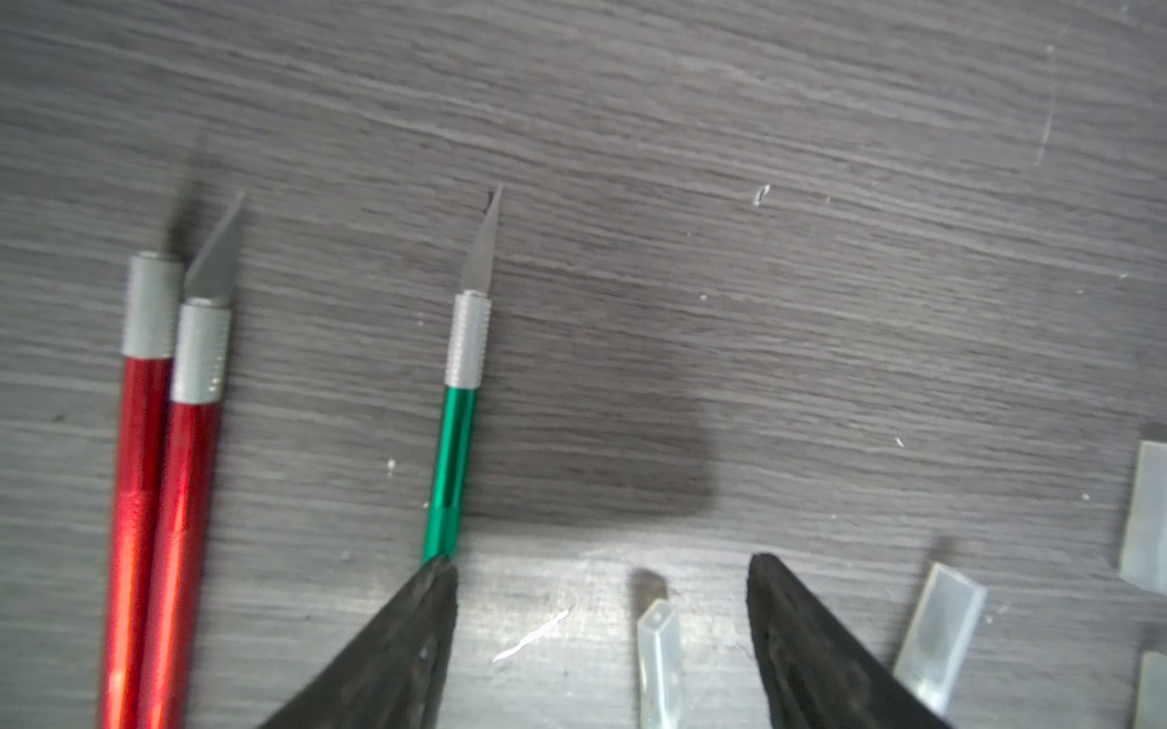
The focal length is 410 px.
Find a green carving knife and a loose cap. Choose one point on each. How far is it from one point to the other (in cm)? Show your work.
Green carving knife: pixel (451, 466), depth ≈ 9.6 cm
Loose cap: pixel (660, 650), depth ≈ 10.3 cm
Difference across the image ≈ 6.8 cm
Depth difference = 10.3 - 9.6 = 0.7 cm
Total distance = sqrt(difference across the image^2 + depth difference^2) = sqrt(6.8^2 + 0.7^2) = 6.8 cm
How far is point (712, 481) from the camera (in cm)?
10.8
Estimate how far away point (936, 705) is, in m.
0.111
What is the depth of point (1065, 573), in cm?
12.3
